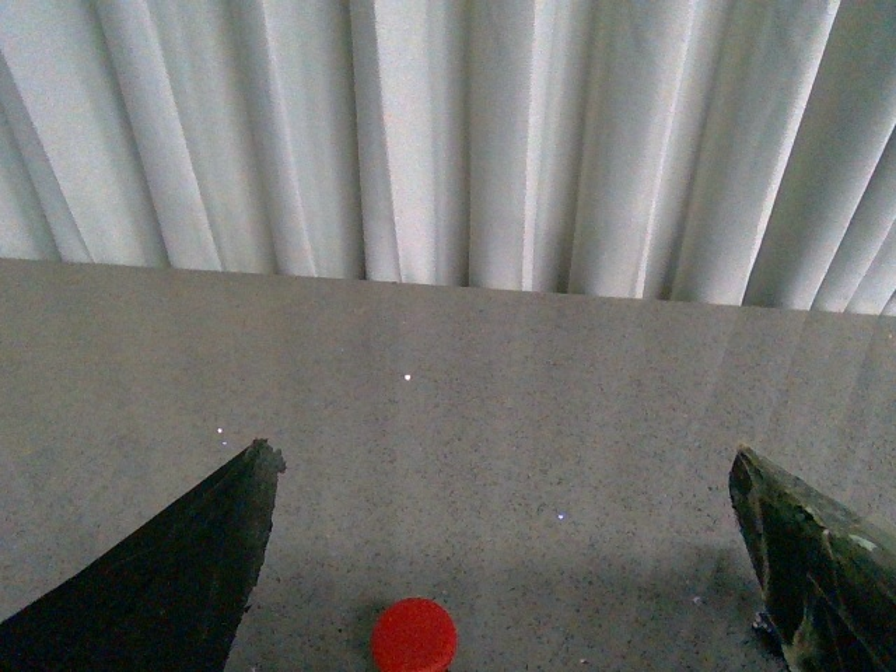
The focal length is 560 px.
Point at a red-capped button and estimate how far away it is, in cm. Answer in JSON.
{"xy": [415, 633], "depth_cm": 24.2}
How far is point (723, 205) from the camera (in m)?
0.606
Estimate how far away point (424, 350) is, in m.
0.590
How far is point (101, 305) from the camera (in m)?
0.675
